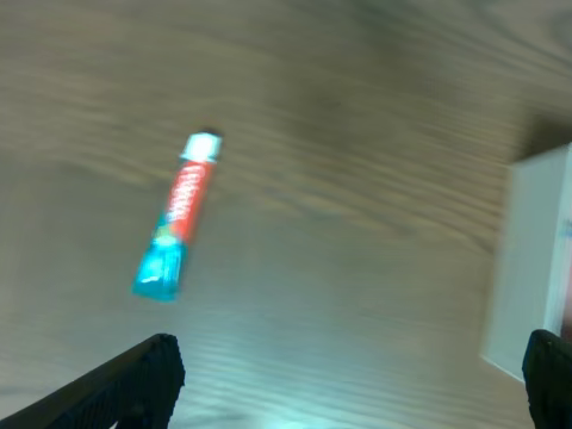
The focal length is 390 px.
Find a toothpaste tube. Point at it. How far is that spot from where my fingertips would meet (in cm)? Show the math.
Where the fingertips would meet: pixel (339, 352), depth ~ 9.5 cm
Toothpaste tube: pixel (156, 284), depth ~ 32.4 cm
Ahead = object depth - fingertip depth = 32.4 - 9.5 = 22.9 cm
Right of the fingertips ~ -15.6 cm
Down from the fingertips ~ 2.4 cm
Straight-line distance = sqrt(ahead**2 + right**2 + down**2) = sqrt(22.9**2 + (-15.6)**2 + 2.4**2) = 27.8 cm
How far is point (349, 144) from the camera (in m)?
0.36
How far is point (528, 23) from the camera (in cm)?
39.9
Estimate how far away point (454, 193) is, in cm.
37.6
